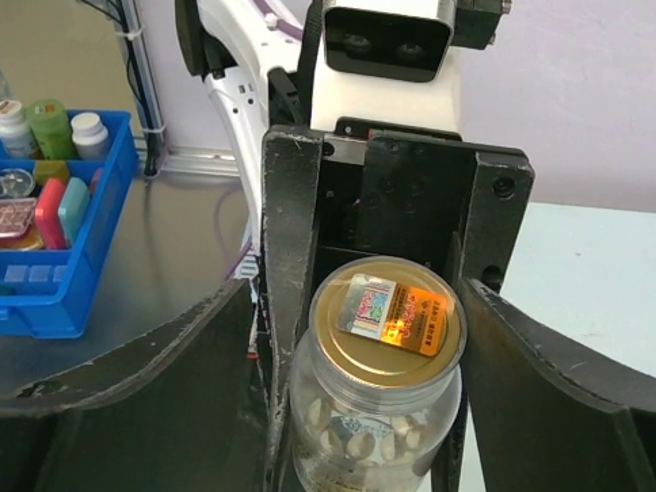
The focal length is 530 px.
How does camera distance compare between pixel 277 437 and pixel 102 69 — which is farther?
pixel 102 69

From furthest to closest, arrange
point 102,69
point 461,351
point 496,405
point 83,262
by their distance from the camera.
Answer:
1. point 102,69
2. point 83,262
3. point 461,351
4. point 496,405

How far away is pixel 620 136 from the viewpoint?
2.593 feet

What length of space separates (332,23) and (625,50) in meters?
0.680

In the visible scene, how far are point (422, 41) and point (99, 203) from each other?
0.602m

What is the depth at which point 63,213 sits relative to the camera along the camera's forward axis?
0.639 m

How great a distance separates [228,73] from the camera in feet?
1.705

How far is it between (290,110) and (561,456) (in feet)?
1.002

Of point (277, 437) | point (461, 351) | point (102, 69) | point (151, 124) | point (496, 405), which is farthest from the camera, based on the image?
point (102, 69)

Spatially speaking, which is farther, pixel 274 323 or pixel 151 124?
pixel 151 124

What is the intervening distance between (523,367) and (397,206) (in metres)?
0.132

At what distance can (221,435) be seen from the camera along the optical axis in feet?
0.327

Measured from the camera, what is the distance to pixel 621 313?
70.6 centimetres

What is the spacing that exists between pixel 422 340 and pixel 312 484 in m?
0.078

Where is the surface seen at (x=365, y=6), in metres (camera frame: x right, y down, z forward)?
(0.012, -0.077, 0.167)

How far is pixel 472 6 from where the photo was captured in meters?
0.175

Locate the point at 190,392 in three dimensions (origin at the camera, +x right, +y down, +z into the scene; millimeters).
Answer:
(-21, 22, 82)

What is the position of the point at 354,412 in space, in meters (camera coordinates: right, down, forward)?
(0.007, 0.044, 0.141)

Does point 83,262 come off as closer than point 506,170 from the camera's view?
No

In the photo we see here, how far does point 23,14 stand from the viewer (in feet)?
3.839

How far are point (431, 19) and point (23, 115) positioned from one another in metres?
0.772

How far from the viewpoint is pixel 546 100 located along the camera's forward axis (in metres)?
0.756

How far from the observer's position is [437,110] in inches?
8.14
